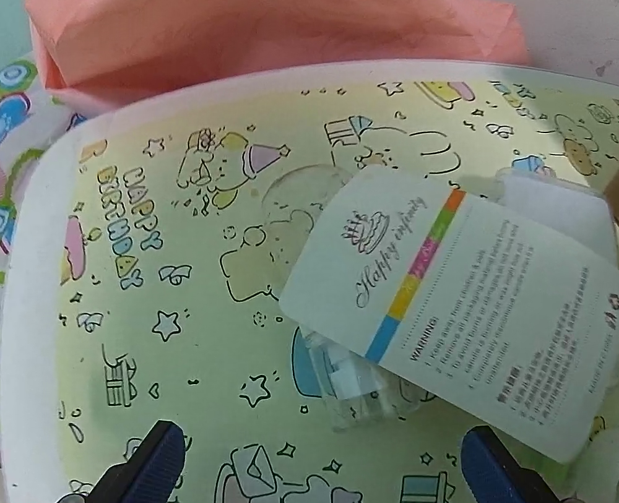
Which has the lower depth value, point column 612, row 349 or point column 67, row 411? point column 612, row 349
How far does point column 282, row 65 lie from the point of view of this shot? 20.3 cm
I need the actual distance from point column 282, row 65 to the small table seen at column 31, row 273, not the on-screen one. 18.0 cm
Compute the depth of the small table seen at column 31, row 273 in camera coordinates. 16.6 cm
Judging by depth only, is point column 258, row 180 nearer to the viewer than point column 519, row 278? nope
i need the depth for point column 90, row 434 13.3 cm
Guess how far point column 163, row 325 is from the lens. 15.0 cm
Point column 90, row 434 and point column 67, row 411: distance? 1.7 cm
